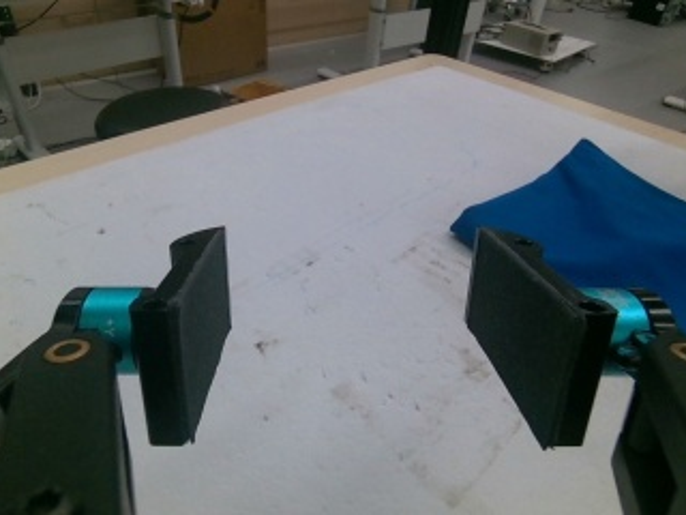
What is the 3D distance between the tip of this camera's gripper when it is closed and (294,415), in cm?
13.9

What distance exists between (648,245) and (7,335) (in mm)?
428

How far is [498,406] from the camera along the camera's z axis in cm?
24.2

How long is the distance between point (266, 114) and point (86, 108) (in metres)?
1.872

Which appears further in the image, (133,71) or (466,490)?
(133,71)

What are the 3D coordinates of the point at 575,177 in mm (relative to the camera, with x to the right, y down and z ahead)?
(193, -67, 402)

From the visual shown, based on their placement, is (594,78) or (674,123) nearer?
(674,123)

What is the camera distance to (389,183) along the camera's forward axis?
401mm

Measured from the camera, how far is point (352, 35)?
307.9 cm

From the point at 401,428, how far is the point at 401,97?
0.429 metres

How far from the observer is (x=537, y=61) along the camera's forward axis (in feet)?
9.080

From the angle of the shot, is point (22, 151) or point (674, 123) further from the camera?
point (674, 123)

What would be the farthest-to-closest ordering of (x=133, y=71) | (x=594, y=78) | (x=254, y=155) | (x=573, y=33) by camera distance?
(x=573, y=33) > (x=594, y=78) > (x=133, y=71) > (x=254, y=155)

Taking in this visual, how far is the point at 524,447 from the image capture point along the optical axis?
0.740ft

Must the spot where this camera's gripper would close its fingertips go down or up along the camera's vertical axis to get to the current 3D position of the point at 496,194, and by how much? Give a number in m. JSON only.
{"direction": "up", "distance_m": 0.055}

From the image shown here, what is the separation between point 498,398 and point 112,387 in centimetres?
22.4

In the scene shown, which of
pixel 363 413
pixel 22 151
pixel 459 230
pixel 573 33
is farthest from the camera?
pixel 573 33

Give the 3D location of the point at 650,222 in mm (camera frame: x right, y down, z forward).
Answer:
(237, -27, 375)

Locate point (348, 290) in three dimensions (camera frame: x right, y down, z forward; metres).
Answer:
(0.003, 0.021, 0.296)

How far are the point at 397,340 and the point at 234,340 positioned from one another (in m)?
0.092

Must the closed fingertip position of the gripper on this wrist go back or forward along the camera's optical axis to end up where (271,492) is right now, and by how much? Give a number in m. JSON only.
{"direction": "forward", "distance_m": 0.085}

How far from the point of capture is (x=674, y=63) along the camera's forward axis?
301.9 cm

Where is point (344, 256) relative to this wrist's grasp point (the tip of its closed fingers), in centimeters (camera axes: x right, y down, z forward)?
(-0.1, -0.3, 21.0)

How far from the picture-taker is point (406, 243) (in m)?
0.339

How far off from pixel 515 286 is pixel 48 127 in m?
2.183

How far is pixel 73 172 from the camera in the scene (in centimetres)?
37.6

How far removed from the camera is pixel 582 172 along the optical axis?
40.5 centimetres
